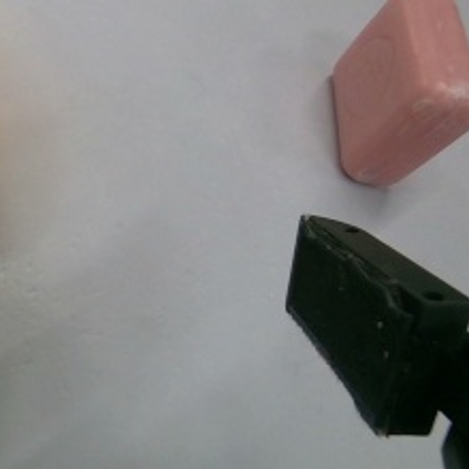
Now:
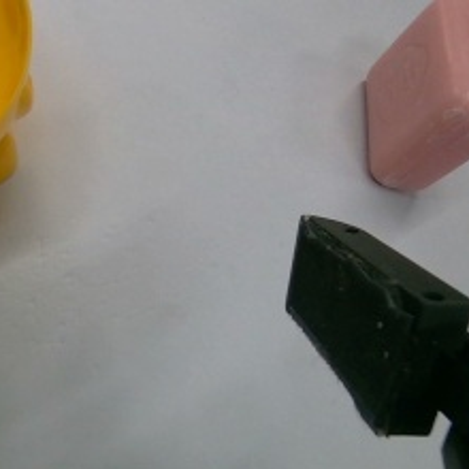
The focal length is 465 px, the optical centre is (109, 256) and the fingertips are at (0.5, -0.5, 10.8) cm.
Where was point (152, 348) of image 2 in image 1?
[129, 363]
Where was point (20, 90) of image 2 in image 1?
out of view
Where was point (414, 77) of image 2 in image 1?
[382, 69]
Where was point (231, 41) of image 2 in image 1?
[194, 38]
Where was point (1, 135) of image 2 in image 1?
out of view
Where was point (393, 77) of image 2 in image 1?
[360, 71]
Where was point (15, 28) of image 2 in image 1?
out of view
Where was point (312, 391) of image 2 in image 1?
[301, 395]
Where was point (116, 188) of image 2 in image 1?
[81, 195]
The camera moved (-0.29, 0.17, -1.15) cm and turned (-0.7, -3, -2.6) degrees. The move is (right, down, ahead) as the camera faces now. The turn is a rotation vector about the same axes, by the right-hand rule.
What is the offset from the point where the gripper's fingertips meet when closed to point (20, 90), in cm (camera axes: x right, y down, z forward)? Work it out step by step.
Match in image 1: out of view, so can't triangulate
Depth by eye: about 14.0 cm
Right of the camera = (x - centre x) * depth / focal length = (20 - 109) * 14.0 / 465 = -2.7 cm
Down from the camera = (y - centre y) * depth / focal length = (90 - 256) * 14.0 / 465 = -5.0 cm
From the fingertips = (right, down, depth) - fingertips = (-2.7, -5.0, 14.0) - (0.5, -0.5, 10.8) = (-3.2, -4.5, 3.2) cm
Is that point where the fingertips would close? no
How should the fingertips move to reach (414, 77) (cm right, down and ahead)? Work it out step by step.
Match in image 1: (382, 69)
Lens distortion: small
Without the rotation = (382, 69) rotated by (0.7, 3, 2.6) degrees = (426, 70)
Disparity in x = 426 - 414 = 12 px
Pixels from centre = 426 - 109 = 317 px
Depth = (focal length * move right - pixels from centre * move ahead) / disparity = (465 * (-0.29) - 317 * (-1.15)) / 12 = (-134.85 - (-364.55)) / 12 = 229.7 / 12 = 19.1 cm
Right of the camera: about 12.7 cm
Down from the camera: about -7.5 cm
From the fingertips = (right, down, depth) - fingertips = (12.7, -7.5, 19.1) - (0.5, -0.5, 10.8) = (12.2, -7.0, 8.3) cm
Is that point where the fingertips would close? no
